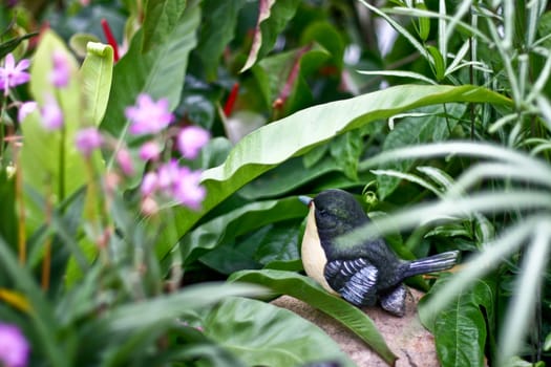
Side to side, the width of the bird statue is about 7.3 centimeters.
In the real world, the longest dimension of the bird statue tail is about 4.9 centimeters.
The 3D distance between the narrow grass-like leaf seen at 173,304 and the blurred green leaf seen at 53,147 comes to 17.7 centimeters.
